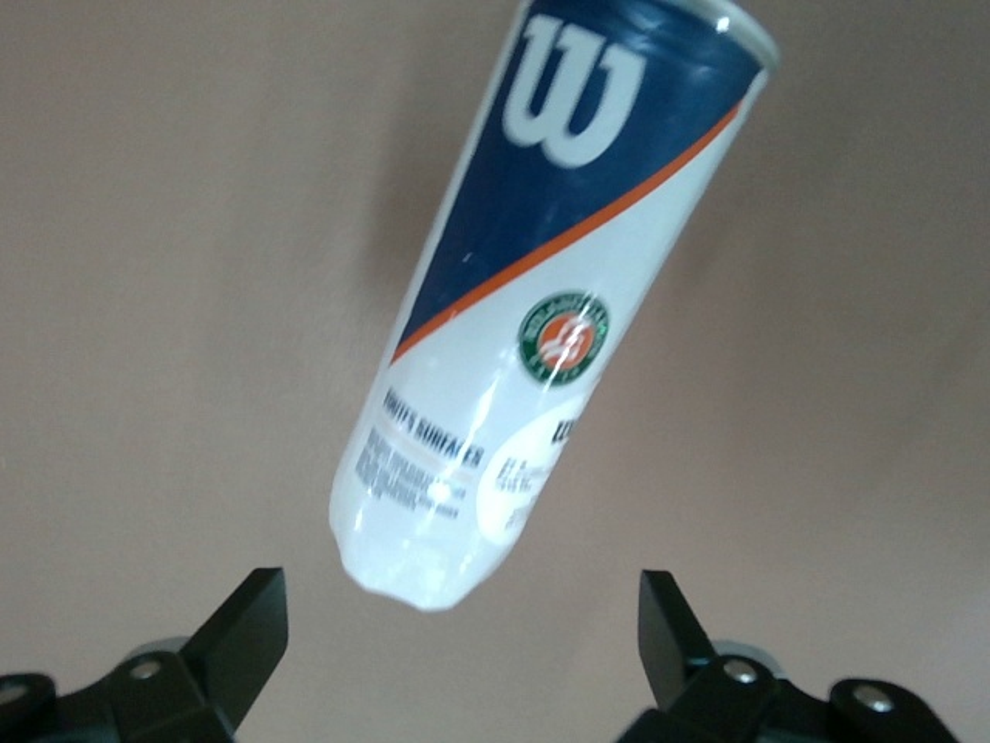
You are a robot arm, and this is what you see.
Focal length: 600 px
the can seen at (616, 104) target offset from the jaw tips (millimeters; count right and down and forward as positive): [39, -131, -5]
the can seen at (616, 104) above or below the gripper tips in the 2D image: above
